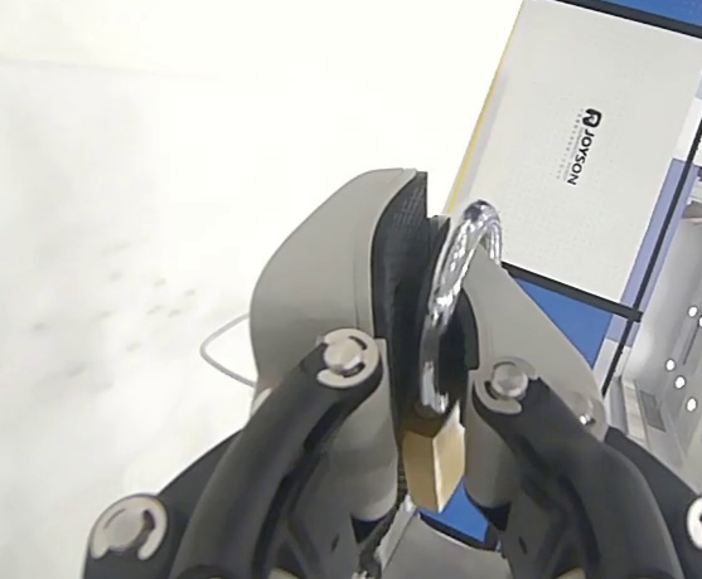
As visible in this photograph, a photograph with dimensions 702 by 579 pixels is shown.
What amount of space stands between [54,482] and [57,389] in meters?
0.05

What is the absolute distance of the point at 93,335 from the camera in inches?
10.59

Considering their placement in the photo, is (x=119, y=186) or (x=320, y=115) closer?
(x=119, y=186)

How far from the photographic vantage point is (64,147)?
21.4cm

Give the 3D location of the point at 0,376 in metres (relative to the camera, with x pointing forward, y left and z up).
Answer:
(0.237, 0.126, -0.031)

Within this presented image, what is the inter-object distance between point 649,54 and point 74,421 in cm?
310.7

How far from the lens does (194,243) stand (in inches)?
11.85

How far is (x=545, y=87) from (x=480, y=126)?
394 millimetres

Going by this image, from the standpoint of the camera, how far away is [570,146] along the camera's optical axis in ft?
9.59

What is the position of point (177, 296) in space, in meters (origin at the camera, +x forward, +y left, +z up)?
(0.308, 0.084, -0.003)

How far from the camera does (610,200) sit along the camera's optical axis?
9.429 ft

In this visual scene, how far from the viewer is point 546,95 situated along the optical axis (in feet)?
9.65

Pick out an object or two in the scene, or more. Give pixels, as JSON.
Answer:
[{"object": "lock", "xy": [436, 455]}]

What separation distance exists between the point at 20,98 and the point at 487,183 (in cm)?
312.7

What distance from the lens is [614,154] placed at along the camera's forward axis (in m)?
2.83

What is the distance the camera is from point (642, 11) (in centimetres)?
266.7

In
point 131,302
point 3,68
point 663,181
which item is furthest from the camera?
point 663,181

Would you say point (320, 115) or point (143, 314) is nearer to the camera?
point (143, 314)
